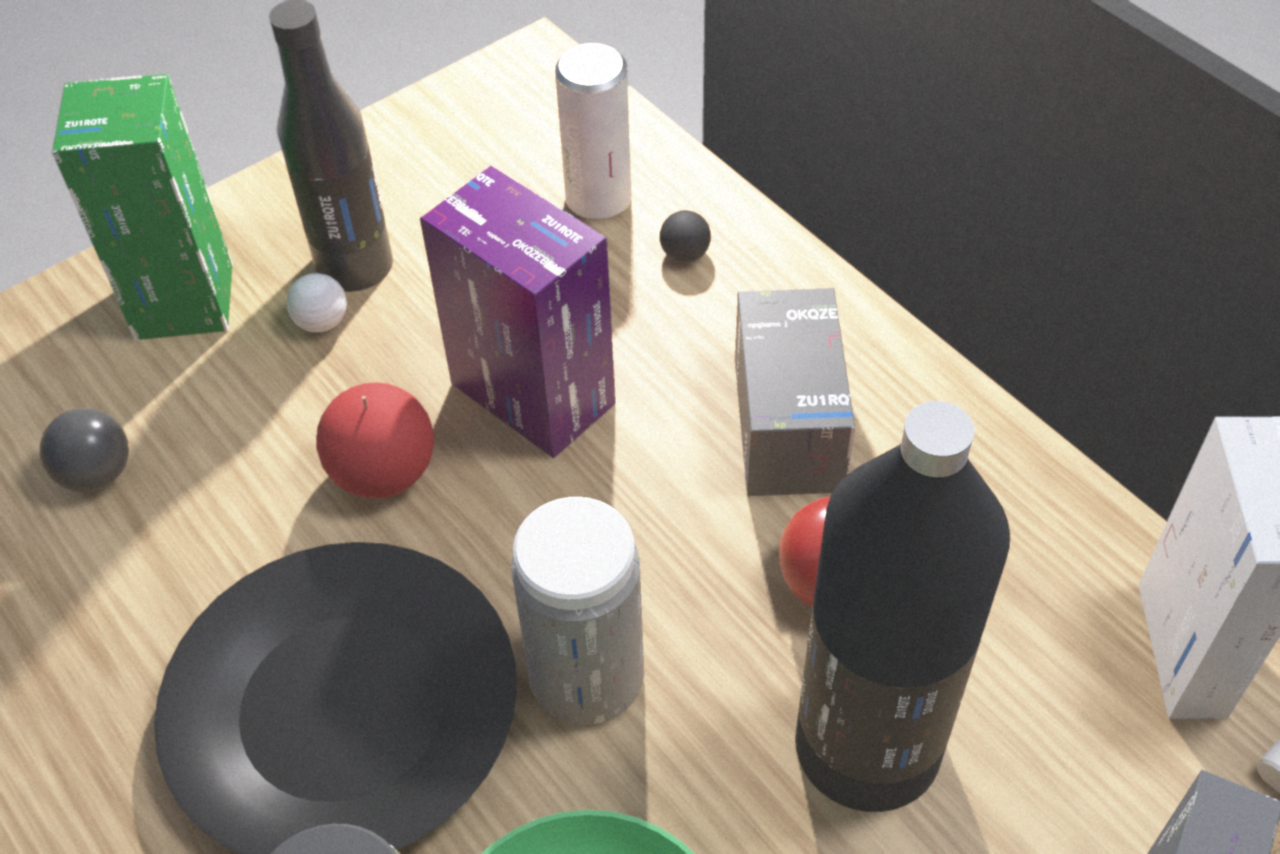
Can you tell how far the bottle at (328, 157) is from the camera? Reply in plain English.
It's about 1027 mm away.

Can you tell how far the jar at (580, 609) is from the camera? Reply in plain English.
It's about 803 mm away.

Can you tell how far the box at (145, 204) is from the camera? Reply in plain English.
It's about 1004 mm away.

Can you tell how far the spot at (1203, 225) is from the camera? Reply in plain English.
It's about 1098 mm away.

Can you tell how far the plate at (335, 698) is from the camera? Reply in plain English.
It's about 922 mm away.

